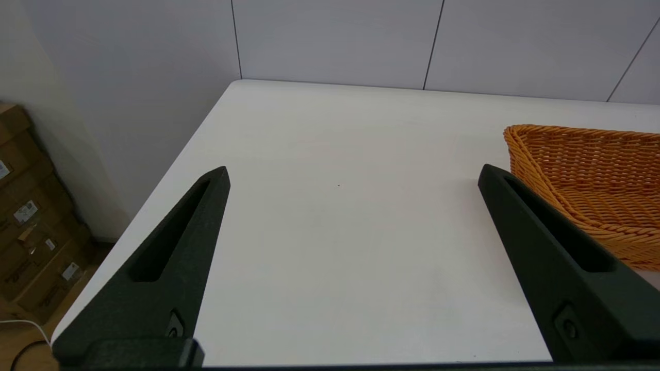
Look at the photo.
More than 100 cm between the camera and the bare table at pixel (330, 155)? Nope
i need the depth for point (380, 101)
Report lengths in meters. Roughly 0.648 m from the viewpoint.
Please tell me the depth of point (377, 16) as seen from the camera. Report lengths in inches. Close to 24.0 in.
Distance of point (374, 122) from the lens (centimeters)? 58.1 cm from the camera.
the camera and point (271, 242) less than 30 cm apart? Nope
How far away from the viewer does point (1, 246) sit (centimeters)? Maybe 84.9 cm.
